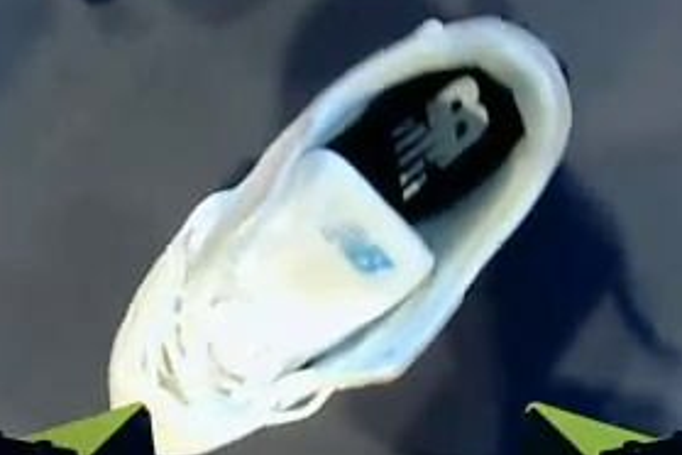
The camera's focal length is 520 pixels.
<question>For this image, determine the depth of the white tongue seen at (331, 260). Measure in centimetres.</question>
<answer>18.6</answer>
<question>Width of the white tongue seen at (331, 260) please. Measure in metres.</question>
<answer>0.053</answer>
